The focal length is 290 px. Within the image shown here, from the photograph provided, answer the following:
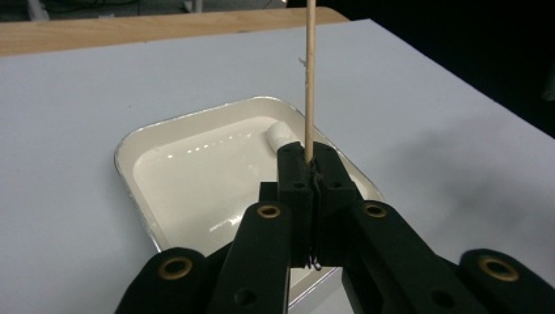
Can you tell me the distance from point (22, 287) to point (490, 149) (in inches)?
16.48

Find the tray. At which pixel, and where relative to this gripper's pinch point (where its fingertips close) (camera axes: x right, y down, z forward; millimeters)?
(123, 148), offset (-110, -13, 72)

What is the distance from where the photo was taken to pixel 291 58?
0.35m

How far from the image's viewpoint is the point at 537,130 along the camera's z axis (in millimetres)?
384

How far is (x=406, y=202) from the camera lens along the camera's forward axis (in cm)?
23.8

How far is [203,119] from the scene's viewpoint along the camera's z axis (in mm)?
227

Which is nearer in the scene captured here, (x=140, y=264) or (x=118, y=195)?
(x=140, y=264)

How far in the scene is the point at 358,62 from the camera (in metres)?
0.39

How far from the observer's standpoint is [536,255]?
233 mm

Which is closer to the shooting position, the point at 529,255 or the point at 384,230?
the point at 384,230

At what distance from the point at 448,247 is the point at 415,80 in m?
0.26

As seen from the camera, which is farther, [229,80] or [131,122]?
[229,80]

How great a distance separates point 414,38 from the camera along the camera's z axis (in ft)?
2.36

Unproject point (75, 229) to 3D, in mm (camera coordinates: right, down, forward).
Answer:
(-116, 42, 162)

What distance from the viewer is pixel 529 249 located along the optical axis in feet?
0.77

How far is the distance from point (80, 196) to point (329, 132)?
204 millimetres

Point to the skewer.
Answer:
(310,72)

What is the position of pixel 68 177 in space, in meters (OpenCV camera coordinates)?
(-0.134, 0.013, 0.181)

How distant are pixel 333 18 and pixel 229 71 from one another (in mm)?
289
